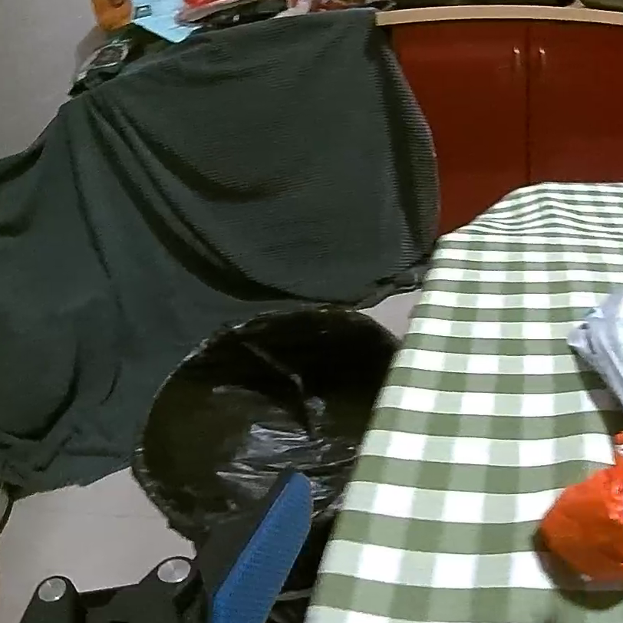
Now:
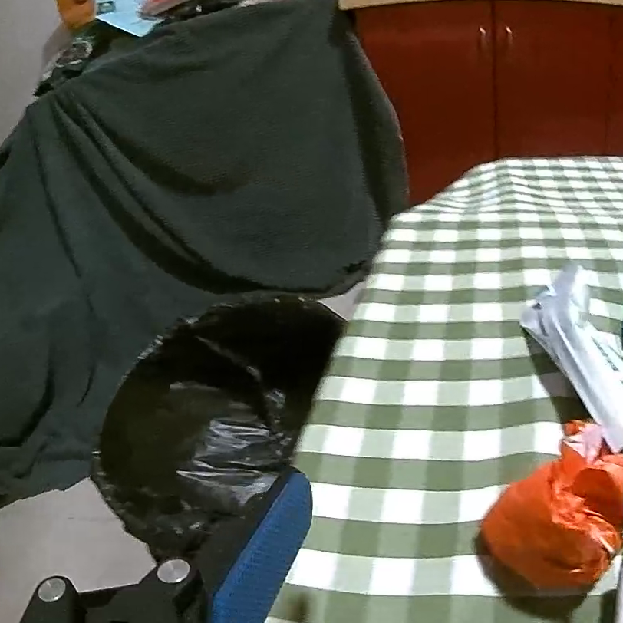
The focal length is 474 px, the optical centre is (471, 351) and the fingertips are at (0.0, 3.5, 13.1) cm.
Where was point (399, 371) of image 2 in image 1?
[456, 383]
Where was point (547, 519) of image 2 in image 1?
[606, 517]
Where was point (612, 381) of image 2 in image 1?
out of view
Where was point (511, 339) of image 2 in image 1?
[560, 356]
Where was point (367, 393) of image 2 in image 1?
[426, 402]
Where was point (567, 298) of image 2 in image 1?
[614, 320]
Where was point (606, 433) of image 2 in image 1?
out of view
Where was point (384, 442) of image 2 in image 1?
[444, 448]
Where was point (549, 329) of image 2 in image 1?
[598, 348]
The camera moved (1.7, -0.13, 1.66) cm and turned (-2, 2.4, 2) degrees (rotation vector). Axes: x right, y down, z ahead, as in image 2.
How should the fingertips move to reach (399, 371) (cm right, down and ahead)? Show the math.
Same point in image 1: (456, 383)
Lens distortion: small
With the camera's turn undone = (456, 383) rotated by (2, -2.4, -2) degrees = (437, 367)
Shift in x = 437 - 399 = 38 px
Pixels from centre = 437 - 471 = -34 px
Depth = (focal length * move right - pixels from centre * move ahead) / shift = (474 * 1.7 - (-34) * 1.66) / 38 = (805.8 - (-56.44)) / 38 = 862.24 / 38 = 22.7 cm
Right of the camera = (x - centre x) * depth / focal length = (399 - 471) * 22.7 / 474 = -3.4 cm
Down from the camera = (y - centre y) * depth / focal length = (371 - 351) * 22.7 / 474 = 1.0 cm
From the fingertips = (right, down, depth) - fingertips = (-3.4, 1.0, 22.7) - (0.0, 3.5, 13.1) = (-3.4, -2.5, 9.6) cm
Would the fingertips close on that exact spot? no
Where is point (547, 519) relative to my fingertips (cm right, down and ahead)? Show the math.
Same point in image 1: (606, 517)
Lens distortion: too large to triangulate
Depth by eye ≈ 12.4 cm
Right of the camera ≈ 2.1 cm
Down from the camera ≈ 4.6 cm
From the fingertips = (right, down, depth) - fingertips = (2.1, 4.6, 12.4) - (0.0, 3.5, 13.1) = (2.1, 1.1, -0.7) cm
Would the fingertips close on that exact spot? maybe
